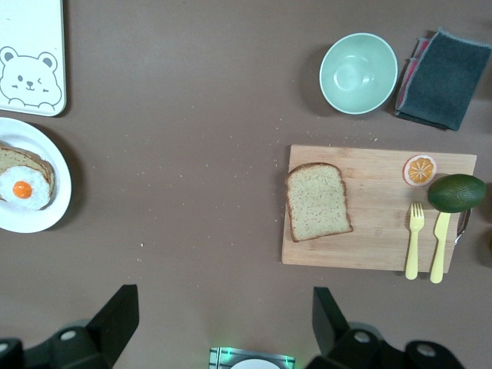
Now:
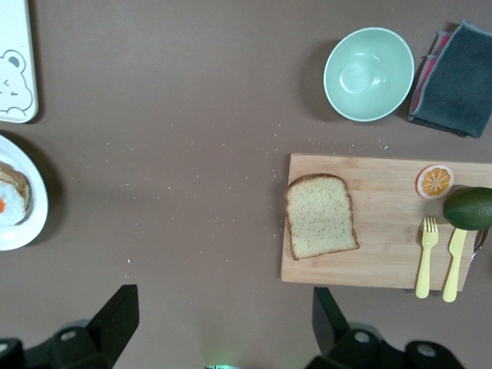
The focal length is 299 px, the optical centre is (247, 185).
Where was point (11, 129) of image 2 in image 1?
[41, 122]
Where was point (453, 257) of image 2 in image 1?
[438, 241]
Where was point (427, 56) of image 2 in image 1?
[410, 59]
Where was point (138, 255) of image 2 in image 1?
[151, 239]
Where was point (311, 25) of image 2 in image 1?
[309, 32]
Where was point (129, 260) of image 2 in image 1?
[142, 245]
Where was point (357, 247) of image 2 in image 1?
[351, 230]
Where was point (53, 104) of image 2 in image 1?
[79, 100]
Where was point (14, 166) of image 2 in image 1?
[42, 155]
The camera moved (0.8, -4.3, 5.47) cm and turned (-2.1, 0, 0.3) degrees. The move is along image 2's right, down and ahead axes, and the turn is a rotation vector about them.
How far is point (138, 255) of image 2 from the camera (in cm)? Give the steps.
In image 1: (151, 239)
Lens distortion: small
Without the rotation = (151, 239) rotated by (2.1, 0, -0.3) degrees = (152, 228)
Shift in y = 228 - 255 = -27 px
Pixels from centre = 228 - 185 = 43 px
Depth = (focal length * move down - pixels from centre * move ahead) / shift = (299 * (-4.3) - 43 * 5.47) / (-27) = (-1285.7 - 235.21) / (-27) = -1520.91 / (-27) = 56.3 cm
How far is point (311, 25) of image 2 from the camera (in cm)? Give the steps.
In image 1: (309, 32)
Lens distortion: small
Without the rotation = (309, 32) rotated by (2.1, 0, -0.3) degrees = (309, 18)
Shift in y = 18 - 25 = -7 px, too small to triangulate
Depth ~ 43.1 cm
